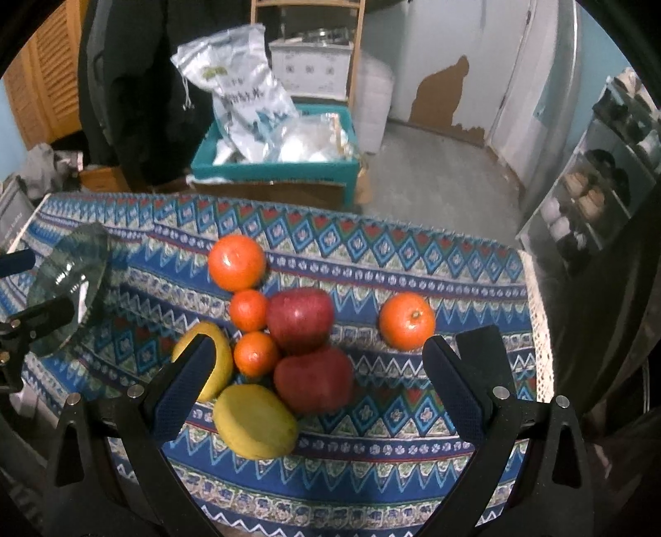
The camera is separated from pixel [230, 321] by 27.9 centimeters.
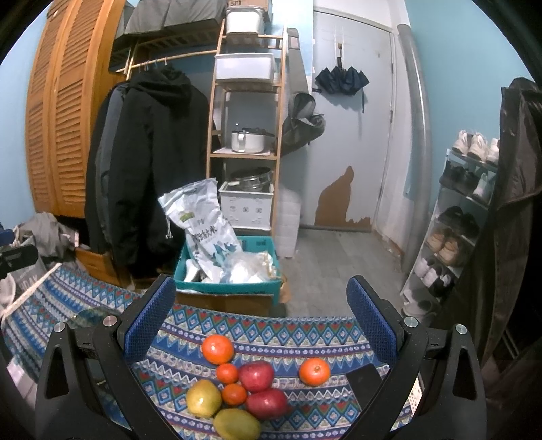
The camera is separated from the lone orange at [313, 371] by 31.0 centimeters.
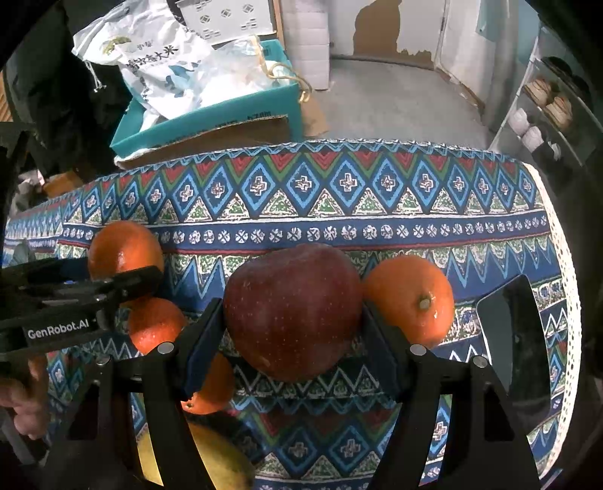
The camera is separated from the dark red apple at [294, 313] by 8.3 centimeters.
